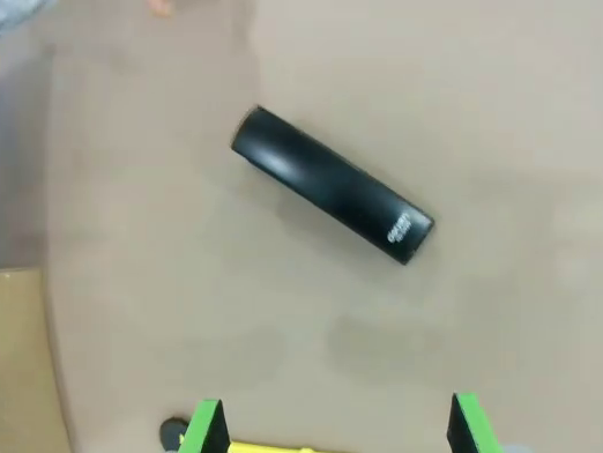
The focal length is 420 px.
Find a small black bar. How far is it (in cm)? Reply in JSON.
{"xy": [350, 195], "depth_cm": 20.6}
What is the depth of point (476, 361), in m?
0.245
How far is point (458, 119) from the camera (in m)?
0.232
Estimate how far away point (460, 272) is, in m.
0.241
